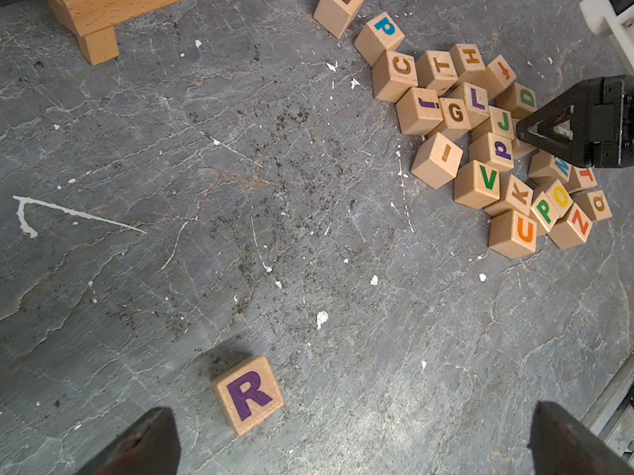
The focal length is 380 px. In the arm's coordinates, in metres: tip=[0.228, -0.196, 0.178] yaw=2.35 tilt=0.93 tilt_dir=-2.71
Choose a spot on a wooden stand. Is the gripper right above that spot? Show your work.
Wooden stand: pixel (103, 2)
Where the gripper would land: (249, 404)
Gap right in the picture ≈ -0.107 m
Gap up in the picture ≈ 0.195 m
Picture right, in the arm's axes = (cos(yaw), sin(yaw)) = (cos(2.35), sin(2.35)) = (-0.703, 0.711)
Picture up, in the arm's axes = (-sin(yaw), cos(yaw)) = (-0.711, -0.703)
Move = gap right × picture right + gap up × picture up = -0.107 × (-0.703, 0.711) + 0.195 × (-0.711, -0.703) = (-0.063, -0.213) m
Target = tip + move = (0.228, -0.196) + (-0.063, -0.213) = (0.165, -0.409) m
Distance to move = √((-0.063)² + (-0.213)²) = 0.222 m
Lined up (within 0.02 m)? 0.222 ≥ 0.02, so no
